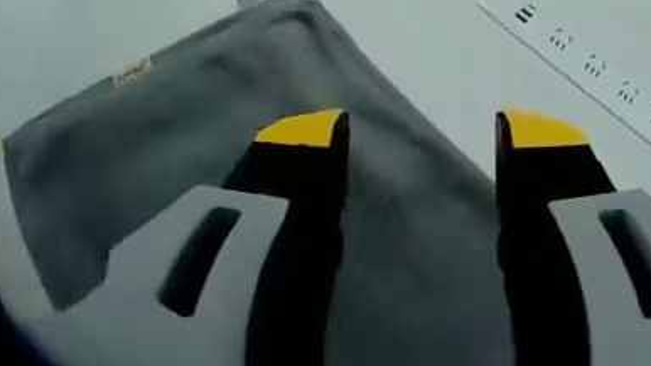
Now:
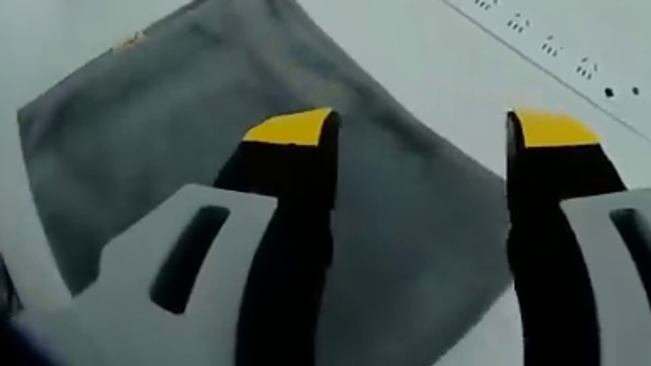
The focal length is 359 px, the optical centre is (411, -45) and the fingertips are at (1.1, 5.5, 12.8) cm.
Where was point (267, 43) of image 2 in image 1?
[309, 80]
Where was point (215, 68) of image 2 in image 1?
[242, 109]
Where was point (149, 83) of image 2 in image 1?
[160, 122]
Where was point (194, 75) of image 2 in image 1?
[217, 117]
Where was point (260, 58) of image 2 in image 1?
[299, 96]
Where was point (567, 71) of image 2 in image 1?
[608, 94]
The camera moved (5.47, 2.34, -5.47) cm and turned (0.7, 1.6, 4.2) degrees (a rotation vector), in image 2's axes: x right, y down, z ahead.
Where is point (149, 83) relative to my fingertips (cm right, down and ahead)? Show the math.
Same point in image 1: (160, 122)
Lens distortion: too large to triangulate
Estimated depth ≈ 23.5 cm
Right of the camera ≈ -22.8 cm
Down from the camera ≈ 11.1 cm
Offset = (right, down, depth) - fingertips = (-22.8, 11.1, 23.5) - (1.1, 5.5, 12.8) = (-23.9, 5.6, 10.7) cm
Between the fingers? no
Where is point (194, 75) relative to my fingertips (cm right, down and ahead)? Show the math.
Same point in image 1: (217, 117)
Lens distortion: too large to triangulate
Estimated depth ≈ 25.4 cm
Right of the camera ≈ -18.6 cm
Down from the camera ≈ 10.2 cm
Offset = (right, down, depth) - fingertips = (-18.6, 10.2, 25.4) - (1.1, 5.5, 12.8) = (-19.7, 4.7, 12.6) cm
Between the fingers? no
